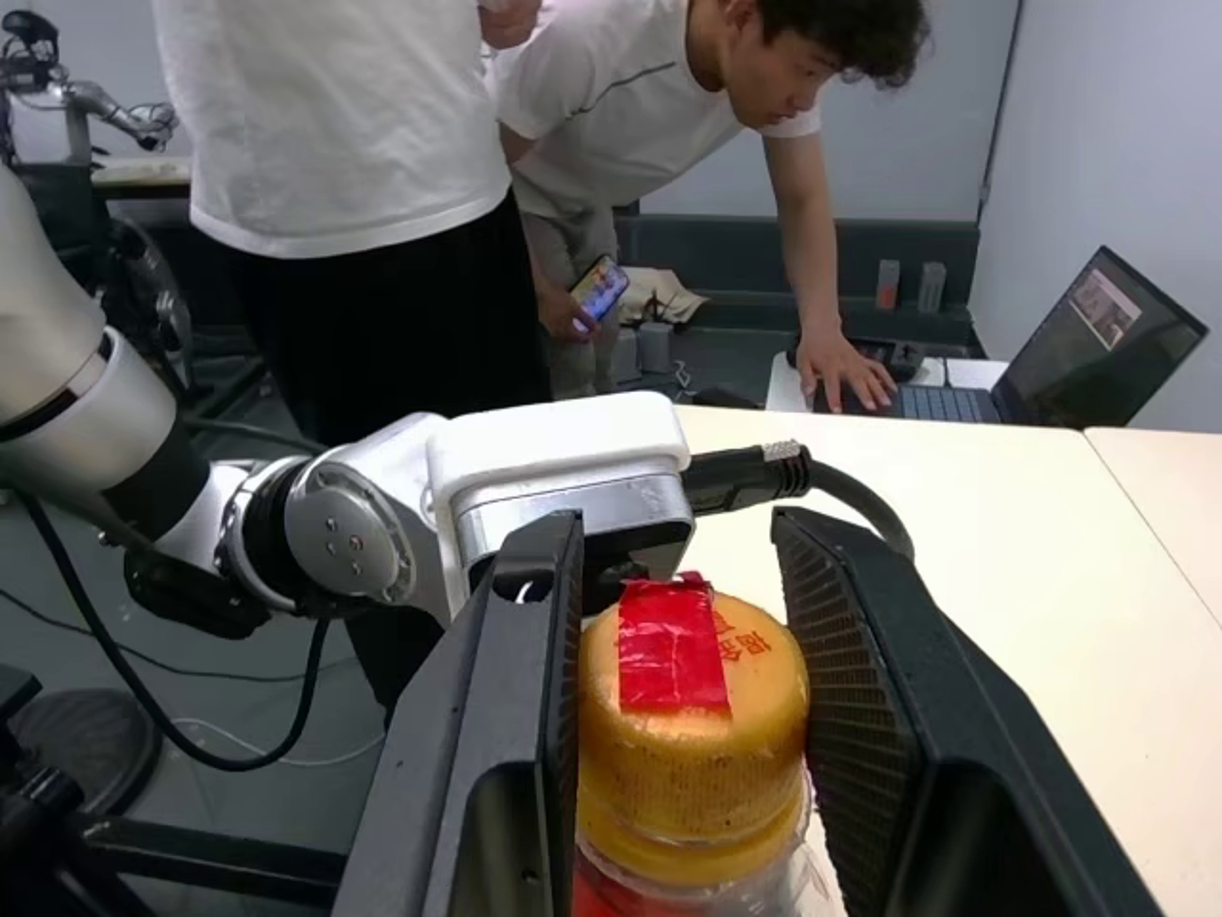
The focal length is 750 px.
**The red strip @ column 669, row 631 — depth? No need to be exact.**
Depth: 4 inches.

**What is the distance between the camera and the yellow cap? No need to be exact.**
Looks like 3 inches.

